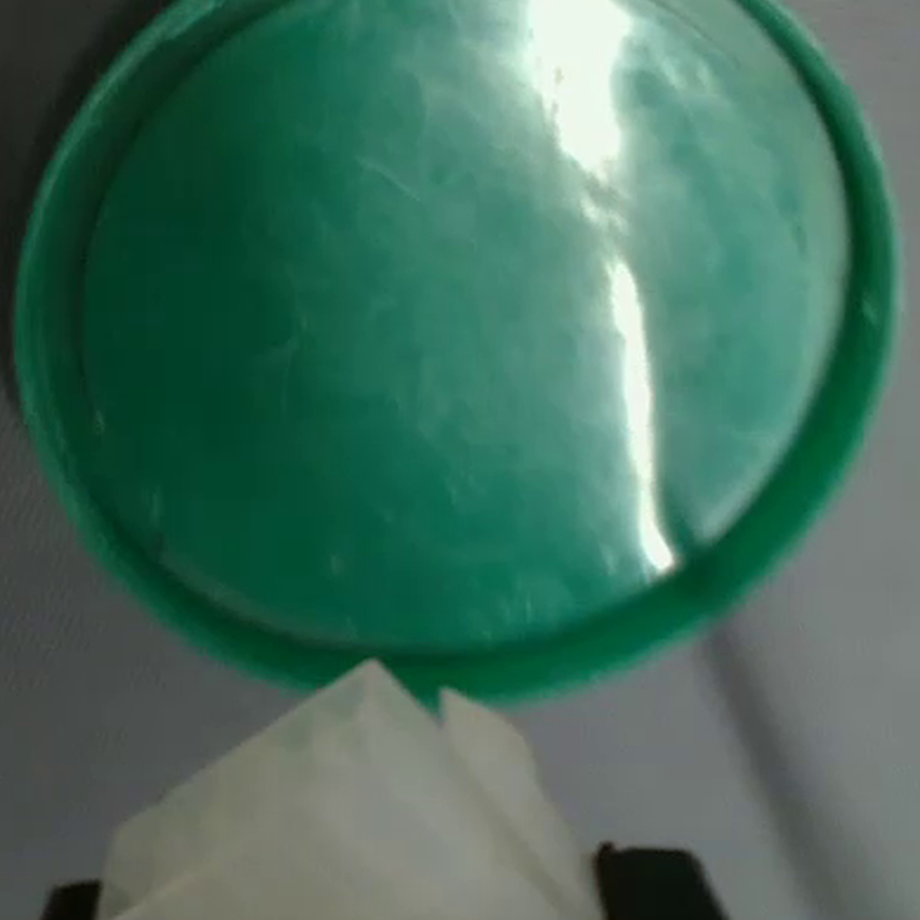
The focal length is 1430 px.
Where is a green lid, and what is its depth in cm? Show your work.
Location: (458, 281)
Opposite edges: (20, 278), (895, 307)
Size in the image = sqrt((895 - 20)**2 + (307 - 278)**2) = 875 px
Physical size ~ 8.8 cm
Depth = focal length * physical size / size in the image = 1430 * 8.8 / 875 = 14.4 cm
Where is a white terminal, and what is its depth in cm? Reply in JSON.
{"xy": [352, 848], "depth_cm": 8.9}
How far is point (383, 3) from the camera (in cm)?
13.3
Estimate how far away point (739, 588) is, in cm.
15.9
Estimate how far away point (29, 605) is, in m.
0.164
